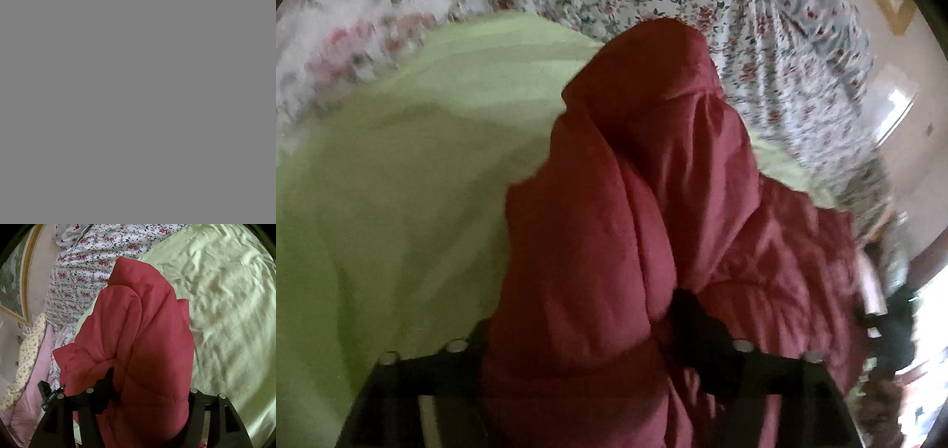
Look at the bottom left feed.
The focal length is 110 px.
What's the camera depth reading for the floral cover at <82, 275>? Its depth is about 14.9 inches.
How far is the jacket at <138, 336> from the pale green sheet at <224, 301>? Looks like 5.3 inches.
How far into the scene is the jacket at <138, 336>, counting from the camera? 3.2 inches.
